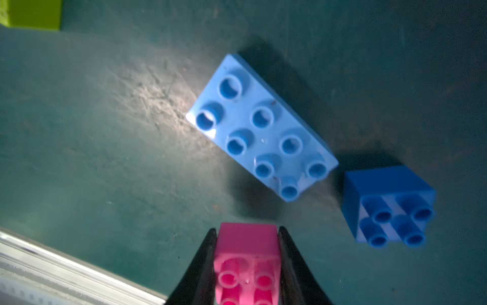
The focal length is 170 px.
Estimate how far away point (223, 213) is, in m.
0.124
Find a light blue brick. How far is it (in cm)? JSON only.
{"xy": [239, 112], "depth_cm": 6.8}
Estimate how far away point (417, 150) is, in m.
0.092
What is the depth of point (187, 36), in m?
0.079
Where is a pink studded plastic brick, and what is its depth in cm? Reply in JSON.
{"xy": [247, 254], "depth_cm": 7.1}
